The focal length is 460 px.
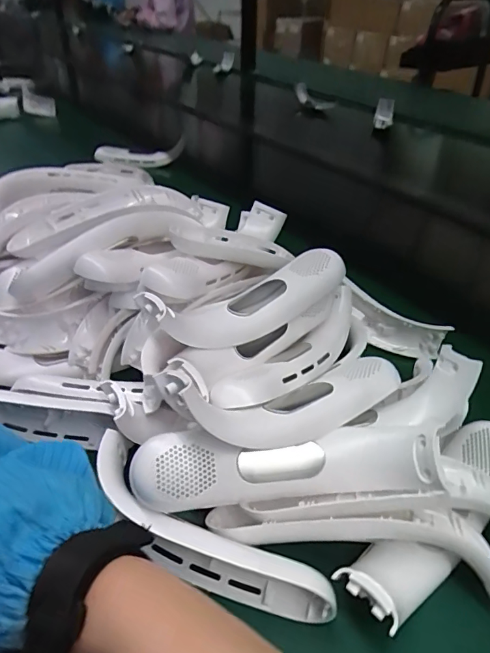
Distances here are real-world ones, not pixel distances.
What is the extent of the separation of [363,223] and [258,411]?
1.939 meters

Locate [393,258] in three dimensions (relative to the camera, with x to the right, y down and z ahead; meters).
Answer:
(0.716, -0.329, 2.213)

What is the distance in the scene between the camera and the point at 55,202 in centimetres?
51.3

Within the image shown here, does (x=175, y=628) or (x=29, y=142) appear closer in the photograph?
(x=175, y=628)

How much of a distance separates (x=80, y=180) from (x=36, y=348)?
232 mm

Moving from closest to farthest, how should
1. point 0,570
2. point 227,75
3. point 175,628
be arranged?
point 175,628 < point 0,570 < point 227,75

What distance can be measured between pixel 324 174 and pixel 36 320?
157.1 cm

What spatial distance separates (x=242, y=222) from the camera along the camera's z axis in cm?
55.4

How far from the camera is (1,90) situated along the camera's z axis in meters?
1.307

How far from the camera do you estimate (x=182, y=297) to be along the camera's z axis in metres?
0.395

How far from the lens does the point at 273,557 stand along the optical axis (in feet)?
0.929

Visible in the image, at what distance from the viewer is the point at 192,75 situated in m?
1.937

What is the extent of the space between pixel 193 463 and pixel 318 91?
156.3 cm

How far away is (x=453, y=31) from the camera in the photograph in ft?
6.006

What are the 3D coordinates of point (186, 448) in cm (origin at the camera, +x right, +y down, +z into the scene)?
(-3.9, 8.0, 30.2)

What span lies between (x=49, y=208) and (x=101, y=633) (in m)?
0.427

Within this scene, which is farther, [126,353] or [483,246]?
[483,246]

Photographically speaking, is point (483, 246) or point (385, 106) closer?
point (385, 106)

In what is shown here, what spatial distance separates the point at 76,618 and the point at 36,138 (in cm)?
126.7

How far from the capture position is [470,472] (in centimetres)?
33.0

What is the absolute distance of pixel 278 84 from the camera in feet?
5.243

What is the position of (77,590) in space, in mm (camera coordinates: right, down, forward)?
(-65, 104, 180)

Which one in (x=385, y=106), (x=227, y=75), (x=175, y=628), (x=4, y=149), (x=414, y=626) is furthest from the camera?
(x=227, y=75)
